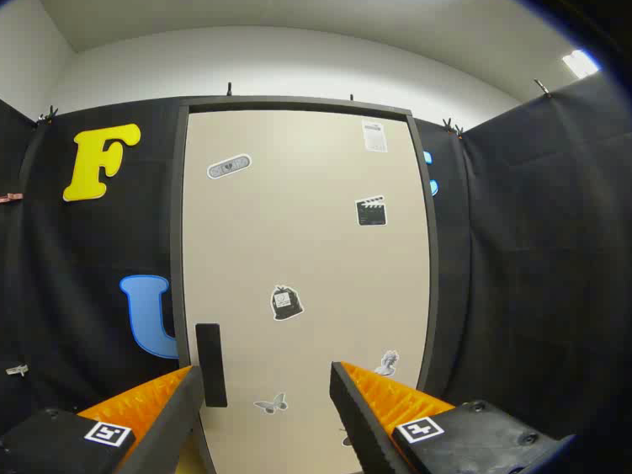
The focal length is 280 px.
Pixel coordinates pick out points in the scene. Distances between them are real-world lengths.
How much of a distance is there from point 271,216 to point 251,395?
285 mm

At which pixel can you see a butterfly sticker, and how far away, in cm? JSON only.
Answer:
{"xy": [273, 406], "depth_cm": 31.9}

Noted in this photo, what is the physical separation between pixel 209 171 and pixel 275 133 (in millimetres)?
115

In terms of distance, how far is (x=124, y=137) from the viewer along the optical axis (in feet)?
2.409

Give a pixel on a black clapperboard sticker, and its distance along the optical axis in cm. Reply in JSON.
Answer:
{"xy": [371, 212], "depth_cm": 38.0}

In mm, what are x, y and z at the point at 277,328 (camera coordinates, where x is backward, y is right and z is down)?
(-334, -47, 135)

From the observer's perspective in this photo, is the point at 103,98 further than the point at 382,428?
Yes

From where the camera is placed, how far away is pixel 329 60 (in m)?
1.097

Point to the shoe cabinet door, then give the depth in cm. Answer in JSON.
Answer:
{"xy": [301, 274], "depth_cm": 35.0}

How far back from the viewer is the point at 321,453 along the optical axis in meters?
0.326

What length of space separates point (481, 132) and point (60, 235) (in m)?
1.718

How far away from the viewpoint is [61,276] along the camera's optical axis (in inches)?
23.45

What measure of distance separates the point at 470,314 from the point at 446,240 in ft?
1.230

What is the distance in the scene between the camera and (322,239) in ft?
1.186

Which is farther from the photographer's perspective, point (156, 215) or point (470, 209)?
point (470, 209)

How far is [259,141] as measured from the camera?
365 millimetres

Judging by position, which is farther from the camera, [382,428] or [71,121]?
[71,121]

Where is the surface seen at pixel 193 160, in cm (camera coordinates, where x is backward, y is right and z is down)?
(-34.2, -16.5, -12.5)

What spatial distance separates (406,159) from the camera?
0.404m

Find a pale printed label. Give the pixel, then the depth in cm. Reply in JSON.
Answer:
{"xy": [374, 136], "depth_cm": 40.0}

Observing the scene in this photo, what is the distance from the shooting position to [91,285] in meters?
0.635
